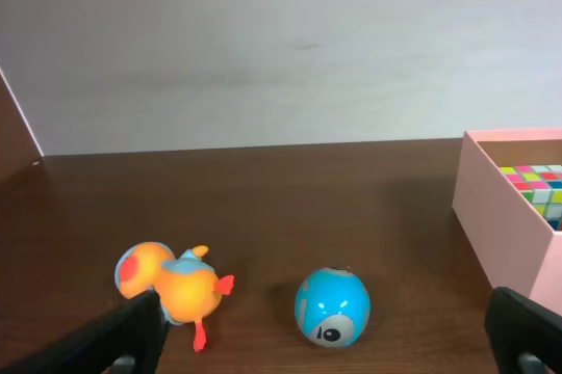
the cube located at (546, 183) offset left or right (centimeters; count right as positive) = 23
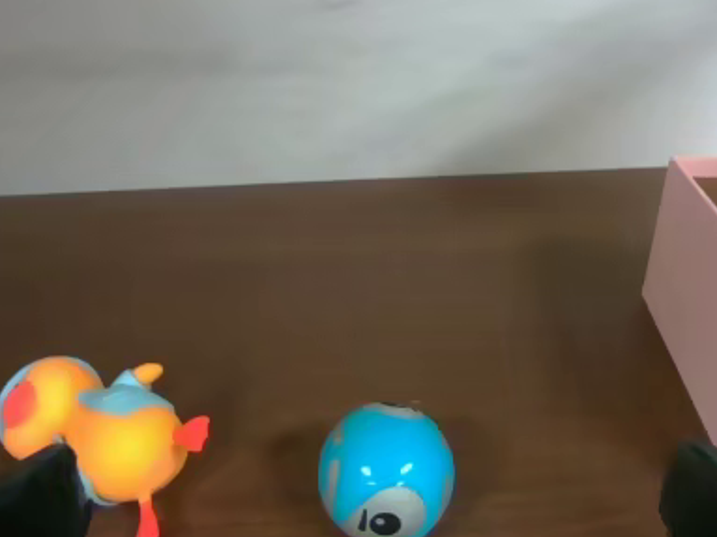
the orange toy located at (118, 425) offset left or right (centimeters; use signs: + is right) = -12
